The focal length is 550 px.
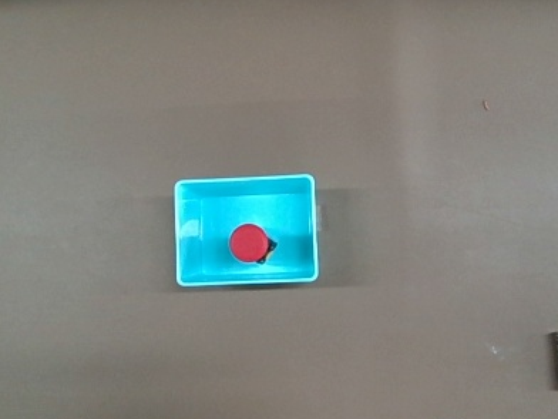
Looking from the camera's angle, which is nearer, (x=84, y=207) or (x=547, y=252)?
(x=547, y=252)

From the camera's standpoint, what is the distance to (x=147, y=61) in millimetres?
664

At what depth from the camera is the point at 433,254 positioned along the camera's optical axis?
0.606 m

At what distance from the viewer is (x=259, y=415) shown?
1.996 ft

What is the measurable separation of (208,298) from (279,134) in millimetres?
203

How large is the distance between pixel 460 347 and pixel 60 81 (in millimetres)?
555

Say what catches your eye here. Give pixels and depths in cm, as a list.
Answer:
- cyan bin [195, 272]: 61.1 cm

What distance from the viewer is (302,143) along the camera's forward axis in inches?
24.99

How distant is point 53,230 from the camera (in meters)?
0.655

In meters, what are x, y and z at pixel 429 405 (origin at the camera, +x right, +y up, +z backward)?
(0.165, -0.215, -0.590)

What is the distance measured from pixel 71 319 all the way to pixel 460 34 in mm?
553

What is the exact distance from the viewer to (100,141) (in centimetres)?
66.0

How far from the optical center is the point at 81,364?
2.084 feet

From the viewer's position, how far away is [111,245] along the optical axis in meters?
0.646

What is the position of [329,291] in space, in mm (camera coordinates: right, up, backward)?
(57, -92, -615)

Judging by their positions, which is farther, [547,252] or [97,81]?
[97,81]

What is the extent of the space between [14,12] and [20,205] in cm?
23.5
